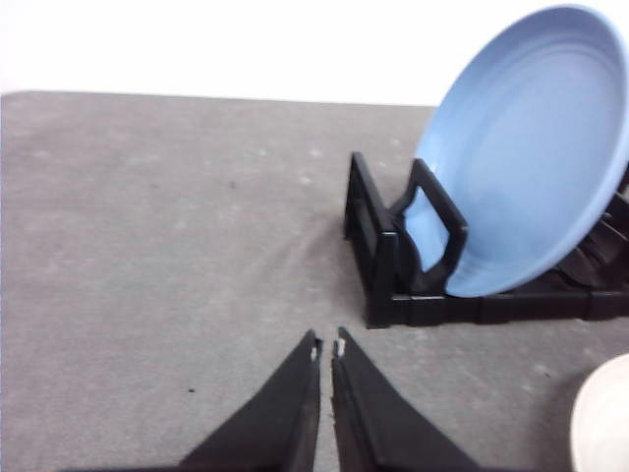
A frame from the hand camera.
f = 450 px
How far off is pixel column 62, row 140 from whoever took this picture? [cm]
53.0
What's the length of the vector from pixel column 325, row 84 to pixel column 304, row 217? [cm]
34.7
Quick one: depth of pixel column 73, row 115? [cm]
59.6
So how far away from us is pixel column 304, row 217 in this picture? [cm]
42.4
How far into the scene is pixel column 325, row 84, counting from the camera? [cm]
69.3
